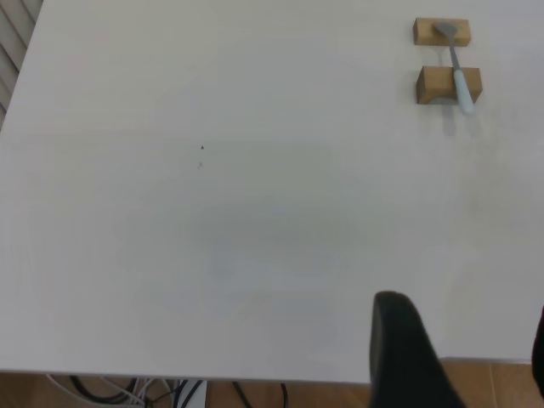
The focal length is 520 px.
How far does the camera sit from the blue spoon seen at <458, 71>? Answer: 556 millimeters
What is the depth value of the surface at <353, 263>? Answer: 499 millimeters
What is the distance between the camera and the surface at <36, 279>? Answer: 493 millimeters
Need depth of the surface at <157, 333> from the camera. Answer: 471 millimeters
